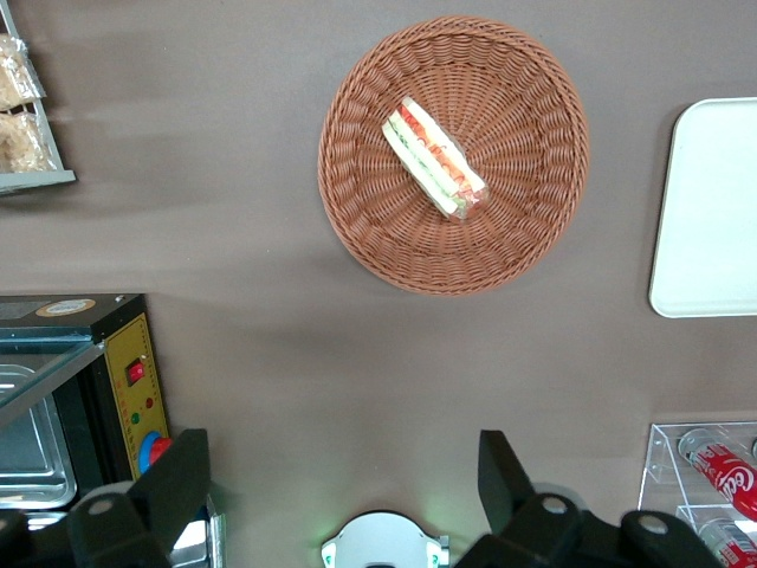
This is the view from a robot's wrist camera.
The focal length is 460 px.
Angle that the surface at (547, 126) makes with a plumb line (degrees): 30
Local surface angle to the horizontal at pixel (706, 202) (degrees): 0
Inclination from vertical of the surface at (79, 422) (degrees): 85
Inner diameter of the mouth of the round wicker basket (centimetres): 27
